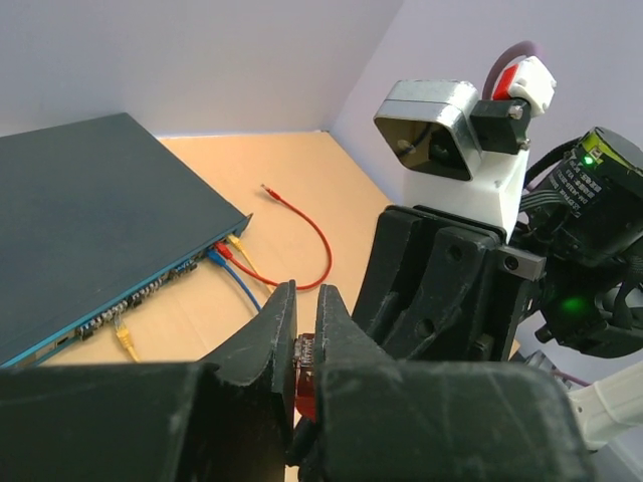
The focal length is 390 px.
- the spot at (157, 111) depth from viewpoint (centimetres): 69.0
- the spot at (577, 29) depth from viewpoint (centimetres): 66.7
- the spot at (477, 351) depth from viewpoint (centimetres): 17.5
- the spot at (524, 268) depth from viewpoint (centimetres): 16.6
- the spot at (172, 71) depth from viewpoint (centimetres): 64.8
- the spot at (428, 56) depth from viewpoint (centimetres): 84.5
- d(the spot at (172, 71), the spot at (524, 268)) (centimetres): 66.1
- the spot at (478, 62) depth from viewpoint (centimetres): 78.1
